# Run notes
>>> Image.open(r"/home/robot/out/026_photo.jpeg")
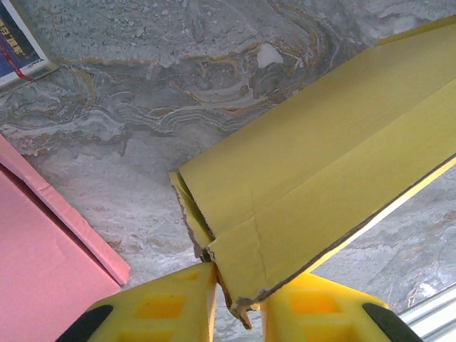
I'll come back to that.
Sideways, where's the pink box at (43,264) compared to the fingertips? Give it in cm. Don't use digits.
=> Left: twelve centimetres.
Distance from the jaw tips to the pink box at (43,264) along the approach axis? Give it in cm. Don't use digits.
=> Six centimetres.
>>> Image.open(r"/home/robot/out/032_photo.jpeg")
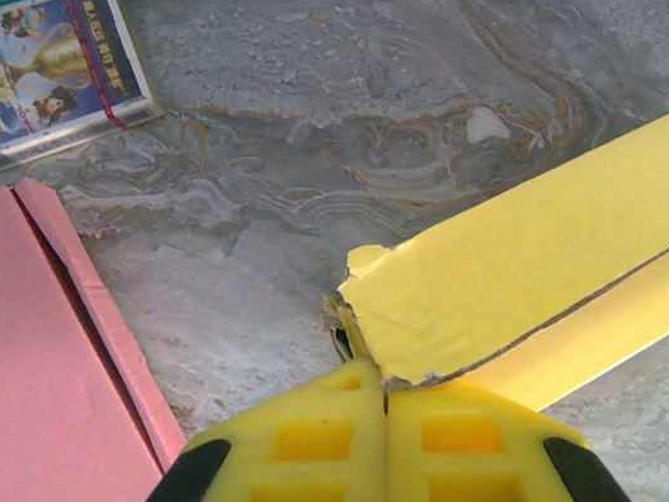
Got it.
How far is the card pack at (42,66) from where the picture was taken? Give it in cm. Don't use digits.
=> Twenty centimetres.
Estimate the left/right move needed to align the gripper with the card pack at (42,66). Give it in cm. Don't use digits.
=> Left: fourteen centimetres.
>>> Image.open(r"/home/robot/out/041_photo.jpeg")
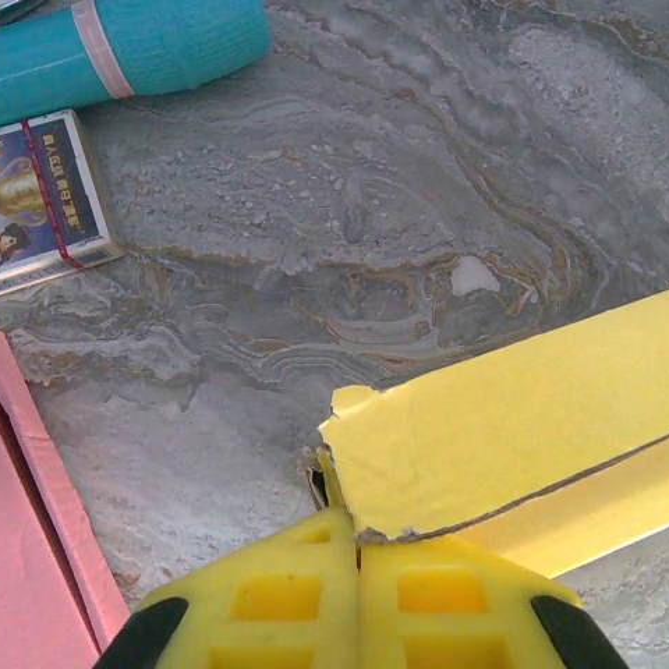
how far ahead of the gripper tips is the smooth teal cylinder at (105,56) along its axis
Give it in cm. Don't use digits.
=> Sixteen centimetres.
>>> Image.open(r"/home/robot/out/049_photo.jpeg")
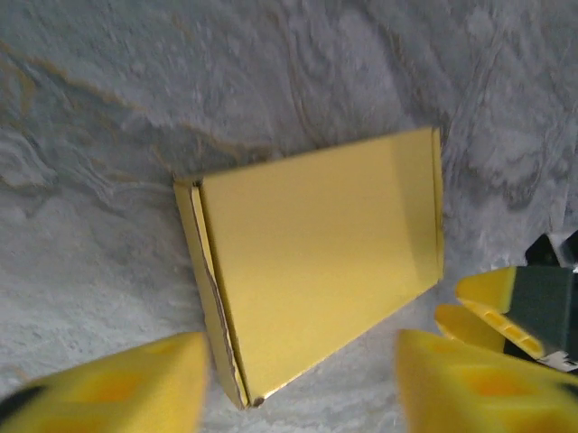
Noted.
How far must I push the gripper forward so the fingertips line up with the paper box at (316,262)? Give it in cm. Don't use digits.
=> Eleven centimetres.
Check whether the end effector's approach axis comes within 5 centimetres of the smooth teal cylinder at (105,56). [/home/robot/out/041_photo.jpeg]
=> No.
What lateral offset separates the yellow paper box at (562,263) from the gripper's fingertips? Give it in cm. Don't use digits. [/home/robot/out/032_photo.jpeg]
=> Right: three centimetres.
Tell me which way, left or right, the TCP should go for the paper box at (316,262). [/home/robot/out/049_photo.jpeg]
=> Right.
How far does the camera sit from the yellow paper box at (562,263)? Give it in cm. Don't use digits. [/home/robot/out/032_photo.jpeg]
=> Nine centimetres.
